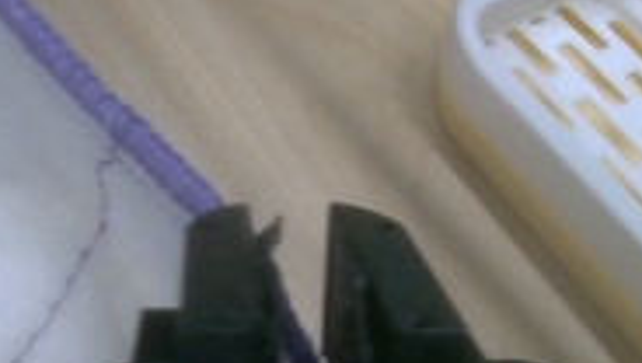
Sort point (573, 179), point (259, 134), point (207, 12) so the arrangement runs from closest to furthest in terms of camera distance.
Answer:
1. point (573, 179)
2. point (259, 134)
3. point (207, 12)

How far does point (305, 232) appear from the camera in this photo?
182 mm

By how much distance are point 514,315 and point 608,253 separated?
24 mm

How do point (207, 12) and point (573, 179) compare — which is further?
point (207, 12)

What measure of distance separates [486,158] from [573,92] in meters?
0.03

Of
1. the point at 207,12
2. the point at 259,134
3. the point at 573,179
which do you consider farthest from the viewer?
the point at 207,12

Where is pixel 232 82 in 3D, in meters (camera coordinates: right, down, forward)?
(-0.025, -0.027, 0.204)

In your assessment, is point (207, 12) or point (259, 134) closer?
point (259, 134)

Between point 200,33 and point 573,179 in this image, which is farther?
point 200,33

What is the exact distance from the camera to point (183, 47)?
0.683 ft

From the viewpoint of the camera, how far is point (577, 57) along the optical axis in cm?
20.9

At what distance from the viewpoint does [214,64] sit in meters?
0.21

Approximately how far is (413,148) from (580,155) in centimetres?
4.2

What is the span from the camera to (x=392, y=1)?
0.751 ft

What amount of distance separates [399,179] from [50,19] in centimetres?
10.6

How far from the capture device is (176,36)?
0.21m

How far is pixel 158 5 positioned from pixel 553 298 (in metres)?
0.13

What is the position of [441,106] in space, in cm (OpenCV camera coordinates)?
(3.0, -1.9, 20.4)

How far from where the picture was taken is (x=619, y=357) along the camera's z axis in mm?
178

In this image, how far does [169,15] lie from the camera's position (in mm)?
214

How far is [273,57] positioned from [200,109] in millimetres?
27

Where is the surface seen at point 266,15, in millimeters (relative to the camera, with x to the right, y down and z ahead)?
(-16, -47, 219)

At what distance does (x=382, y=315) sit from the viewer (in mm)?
78
